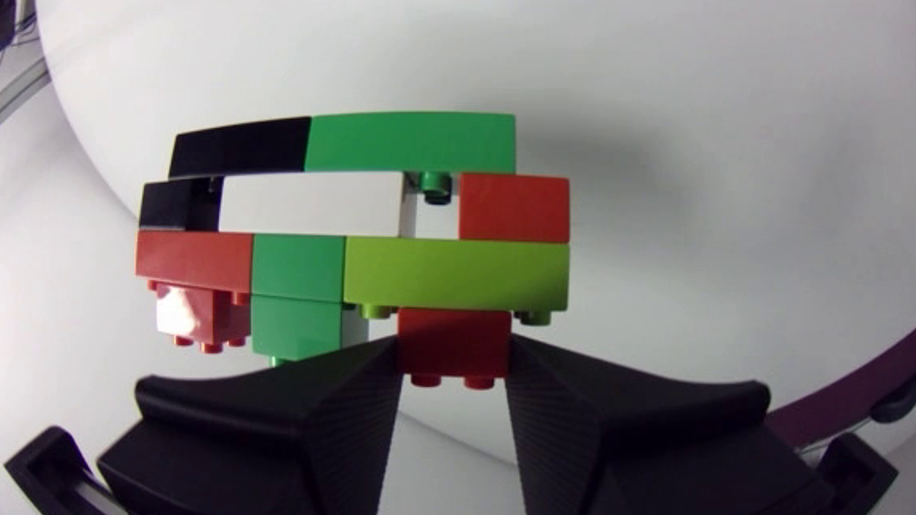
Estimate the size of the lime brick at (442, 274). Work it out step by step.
True span ≈ 6.3 cm
Endpoints: (346, 271), (568, 278)
Span in pixels = √((568 − 346)² + (278 − 271)²) = 222 px
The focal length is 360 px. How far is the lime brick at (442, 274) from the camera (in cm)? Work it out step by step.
Distance from the camera = focal length × true span / span in pixels = 360 × 6.3 / 222 = 10.2 cm
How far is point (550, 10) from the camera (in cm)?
13.4
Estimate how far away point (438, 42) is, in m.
0.16
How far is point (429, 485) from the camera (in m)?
0.59
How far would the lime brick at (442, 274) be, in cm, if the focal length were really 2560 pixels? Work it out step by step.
Distance from the camera = focal length × true span / span in pixels = 2560 × 6.3 / 222 = 72.6 cm
